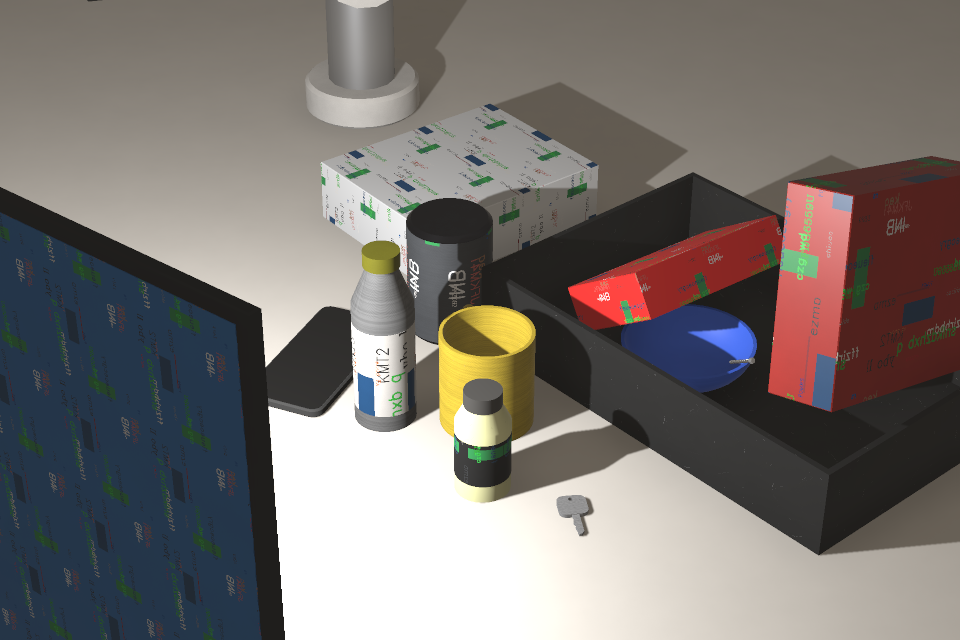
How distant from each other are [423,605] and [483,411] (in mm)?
155

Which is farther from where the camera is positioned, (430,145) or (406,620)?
(430,145)

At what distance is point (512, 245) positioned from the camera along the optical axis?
5.687ft

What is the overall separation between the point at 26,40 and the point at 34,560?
120.0 centimetres

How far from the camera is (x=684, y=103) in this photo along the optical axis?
200.5 centimetres

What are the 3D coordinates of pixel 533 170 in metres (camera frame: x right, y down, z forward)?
(0.050, -0.141, 1.749)

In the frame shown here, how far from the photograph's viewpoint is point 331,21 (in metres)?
1.924

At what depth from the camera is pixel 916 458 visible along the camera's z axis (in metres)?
1.415

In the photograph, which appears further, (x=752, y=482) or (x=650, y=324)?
(x=650, y=324)

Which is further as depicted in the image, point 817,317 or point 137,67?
point 137,67

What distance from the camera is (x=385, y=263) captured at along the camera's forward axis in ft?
4.684

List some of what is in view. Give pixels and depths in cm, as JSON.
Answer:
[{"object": "mug", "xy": [488, 340], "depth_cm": 152.1}, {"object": "box", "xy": [467, 167], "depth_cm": 175.3}]

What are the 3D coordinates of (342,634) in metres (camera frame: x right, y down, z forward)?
(-0.097, 0.221, 1.301)

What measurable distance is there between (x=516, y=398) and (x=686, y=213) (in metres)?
0.345

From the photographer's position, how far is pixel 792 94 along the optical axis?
2.024 metres

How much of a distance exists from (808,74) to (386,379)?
2.644 feet

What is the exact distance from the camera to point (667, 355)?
1583mm

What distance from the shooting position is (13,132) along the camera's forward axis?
6.375ft
